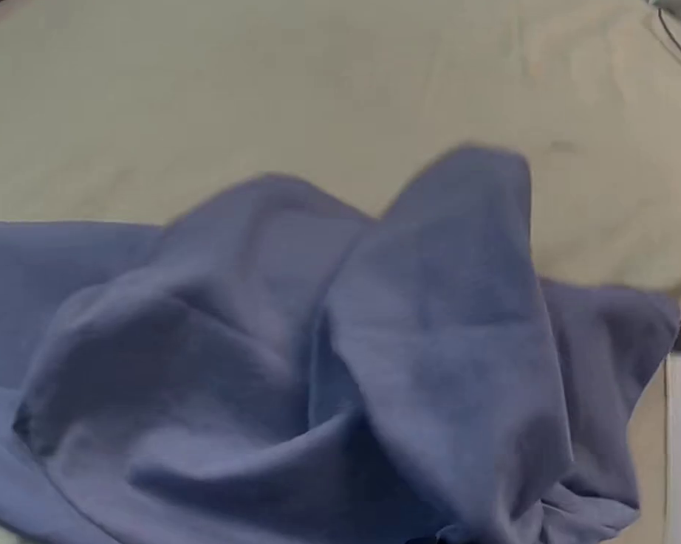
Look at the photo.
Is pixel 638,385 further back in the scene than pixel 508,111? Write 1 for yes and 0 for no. 0
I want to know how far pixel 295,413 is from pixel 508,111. 229 mm
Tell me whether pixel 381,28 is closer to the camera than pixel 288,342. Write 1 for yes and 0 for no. 0
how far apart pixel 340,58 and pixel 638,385 280 mm
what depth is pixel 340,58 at 287 mm
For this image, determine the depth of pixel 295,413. 139 mm
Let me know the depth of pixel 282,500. 120 mm
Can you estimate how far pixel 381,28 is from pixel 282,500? 339 mm
